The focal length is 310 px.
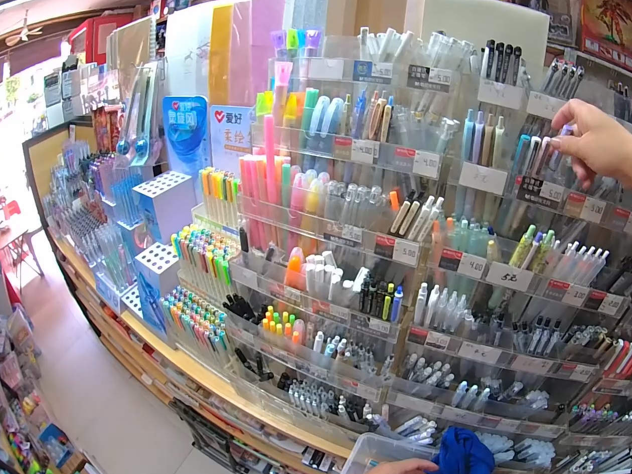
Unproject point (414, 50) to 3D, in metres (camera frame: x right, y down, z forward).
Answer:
(0.118, -0.245, 0.336)

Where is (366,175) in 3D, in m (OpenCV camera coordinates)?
(0.066, -0.082, 0.400)

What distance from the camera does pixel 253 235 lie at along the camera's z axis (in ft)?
1.649

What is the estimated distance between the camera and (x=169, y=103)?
66.4 cm

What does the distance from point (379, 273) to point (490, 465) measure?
348mm

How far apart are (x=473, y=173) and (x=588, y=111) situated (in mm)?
153

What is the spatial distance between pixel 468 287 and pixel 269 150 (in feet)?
1.045

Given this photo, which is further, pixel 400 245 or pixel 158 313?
pixel 158 313

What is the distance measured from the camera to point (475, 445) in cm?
33.5

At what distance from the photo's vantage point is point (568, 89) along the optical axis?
0.793ft

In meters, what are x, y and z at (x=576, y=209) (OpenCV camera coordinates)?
(0.295, -0.028, 0.260)

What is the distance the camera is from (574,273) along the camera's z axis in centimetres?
26.4

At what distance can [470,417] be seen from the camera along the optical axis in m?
0.346

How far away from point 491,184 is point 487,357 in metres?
0.223

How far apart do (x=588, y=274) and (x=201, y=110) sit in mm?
749

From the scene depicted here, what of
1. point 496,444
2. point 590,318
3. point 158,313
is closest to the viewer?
point 590,318

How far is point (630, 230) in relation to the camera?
0.745ft

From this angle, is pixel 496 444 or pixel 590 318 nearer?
pixel 590 318

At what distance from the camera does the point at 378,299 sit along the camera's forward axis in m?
0.369

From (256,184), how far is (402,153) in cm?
21.6

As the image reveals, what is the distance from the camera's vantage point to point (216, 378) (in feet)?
2.098

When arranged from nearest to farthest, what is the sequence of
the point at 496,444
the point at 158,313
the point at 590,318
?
the point at 590,318 < the point at 496,444 < the point at 158,313

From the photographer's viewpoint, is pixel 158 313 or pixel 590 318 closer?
pixel 590 318
